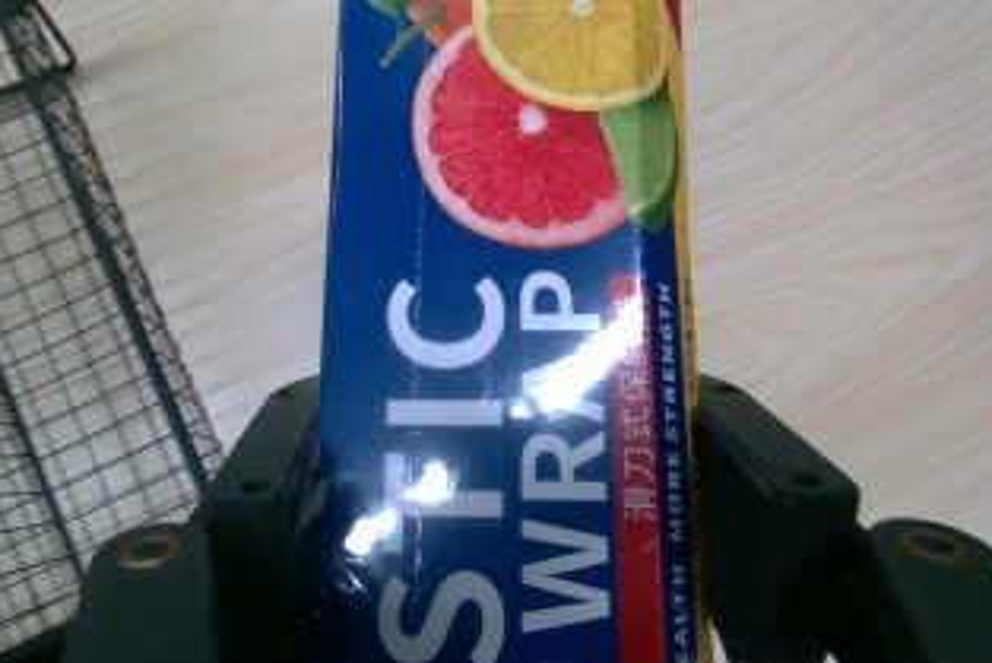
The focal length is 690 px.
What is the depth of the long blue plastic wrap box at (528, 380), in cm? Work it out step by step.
Actual size ≈ 4.7 cm
Edges: (321, 380), (695, 380)
Size in pixels = 695 − 321 = 374 px
Distance = focal length × actual size ÷ size in pixels = 690 × 4.7 ÷ 374 = 8.7 cm
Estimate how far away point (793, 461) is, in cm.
7.6
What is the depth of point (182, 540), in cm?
6.9
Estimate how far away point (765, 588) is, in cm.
7.3
